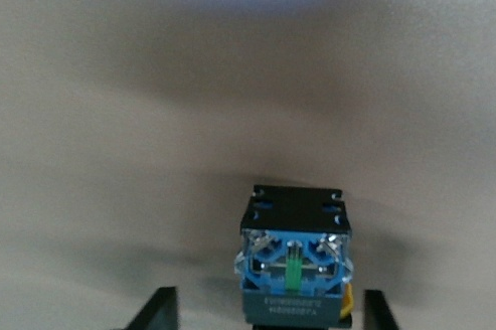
How far is the fingertip position from the yellow button at pixel (295, 272)? Tell me briefly. approx 50mm
